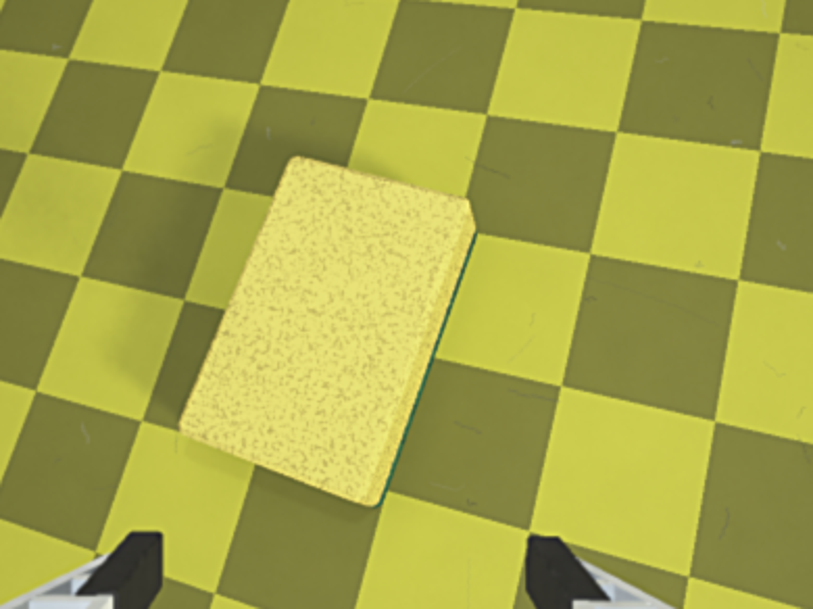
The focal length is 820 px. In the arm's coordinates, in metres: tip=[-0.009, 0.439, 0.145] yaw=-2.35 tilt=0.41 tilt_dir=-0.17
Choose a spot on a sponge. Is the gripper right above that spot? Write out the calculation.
Sponge: at (334, 328)
Where the gripper would land: (426, 565)
Error right in the picture ≈ -0.024 m
Error up in the picture ≈ 0.072 m
Picture right, in the arm's axes = (cos(yaw), sin(yaw)) = (cos(-2.35), sin(-2.35)) = (-0.703, -0.711)
Picture up, in the arm's axes = (-sin(yaw), cos(yaw)) = (0.711, -0.703)
Move = error right · picture right + error up · picture up = -0.024 · (-0.703, -0.711) + 0.072 · (0.711, -0.703) = (0.068, -0.034) m
Target = tip + move = (-0.009, 0.439) + (0.068, -0.034) = (0.059, 0.405) m
Length of the move = √(0.068² + (-0.034)²) = 0.076 m
Lined up (within 0.02 m)? 0.076 ≥ 0.02, so no
